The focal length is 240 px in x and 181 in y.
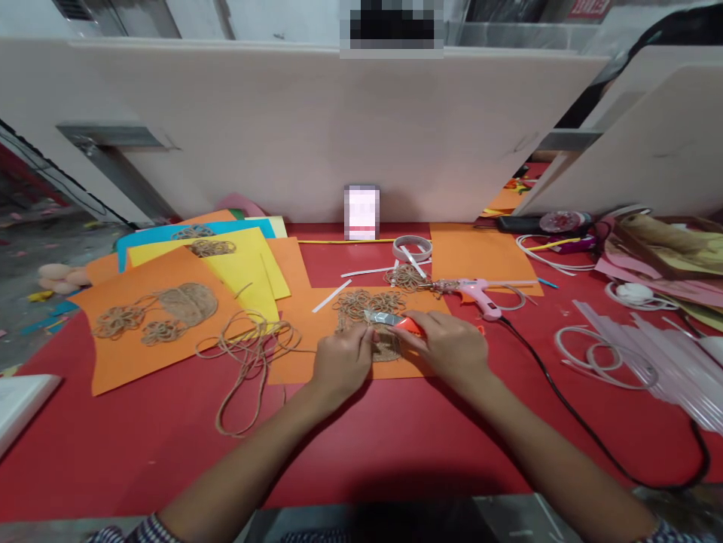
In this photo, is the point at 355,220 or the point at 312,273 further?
the point at 355,220

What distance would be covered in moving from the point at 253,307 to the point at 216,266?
119mm

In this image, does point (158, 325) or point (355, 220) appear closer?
point (158, 325)

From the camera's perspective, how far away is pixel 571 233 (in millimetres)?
554

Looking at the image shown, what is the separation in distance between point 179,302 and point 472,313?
0.503 m

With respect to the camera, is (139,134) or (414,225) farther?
(414,225)

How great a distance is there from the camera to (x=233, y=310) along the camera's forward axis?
0.395 m

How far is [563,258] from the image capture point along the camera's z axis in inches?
21.85

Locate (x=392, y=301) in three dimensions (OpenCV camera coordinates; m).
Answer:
(0.056, 0.072, 0.428)

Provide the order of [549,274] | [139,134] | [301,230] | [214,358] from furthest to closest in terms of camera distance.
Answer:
[301,230]
[549,274]
[139,134]
[214,358]

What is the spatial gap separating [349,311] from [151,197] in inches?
21.67

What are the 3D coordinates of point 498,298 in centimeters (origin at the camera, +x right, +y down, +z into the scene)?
(26.0, 6.7, 45.2)

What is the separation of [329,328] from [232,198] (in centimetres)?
44.5

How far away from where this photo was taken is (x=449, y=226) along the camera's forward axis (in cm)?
64.9

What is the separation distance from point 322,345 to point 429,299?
0.244 meters

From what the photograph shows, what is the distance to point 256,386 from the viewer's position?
31.9 cm

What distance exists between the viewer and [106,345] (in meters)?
0.357

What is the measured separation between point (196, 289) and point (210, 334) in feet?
0.342

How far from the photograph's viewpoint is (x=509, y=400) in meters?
0.263

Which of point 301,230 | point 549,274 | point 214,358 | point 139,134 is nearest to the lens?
point 214,358

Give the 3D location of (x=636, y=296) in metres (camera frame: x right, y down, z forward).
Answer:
(0.518, 0.061, 0.452)

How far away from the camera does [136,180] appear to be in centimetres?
47.7

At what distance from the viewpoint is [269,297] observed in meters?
0.425
